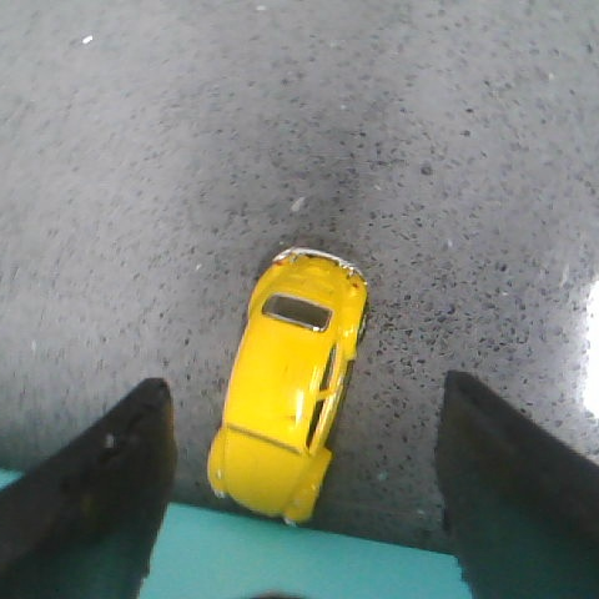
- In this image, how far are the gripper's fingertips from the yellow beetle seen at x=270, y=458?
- around 0.116 m
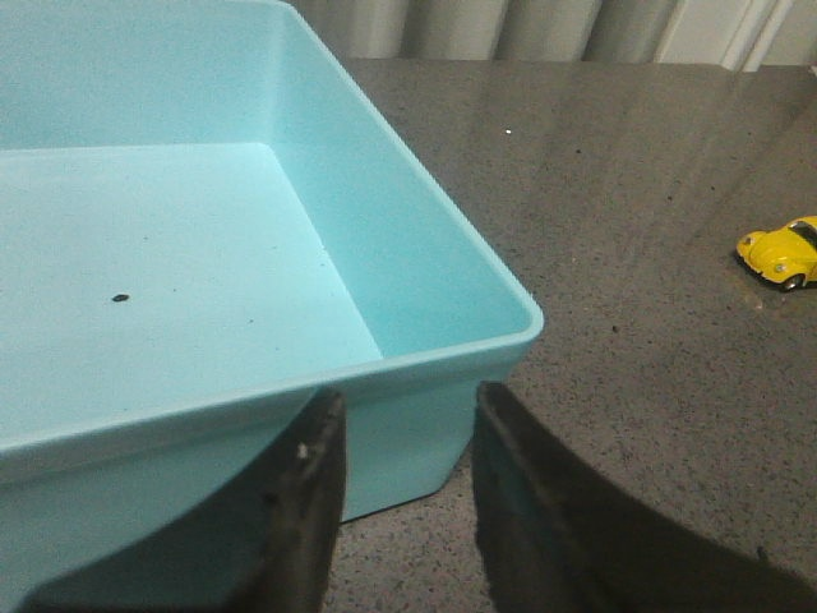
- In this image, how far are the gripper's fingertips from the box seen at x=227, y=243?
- around 0.274 m
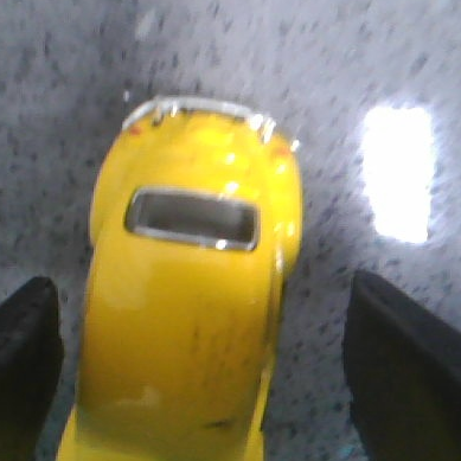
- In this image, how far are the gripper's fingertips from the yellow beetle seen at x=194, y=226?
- around 0.026 m
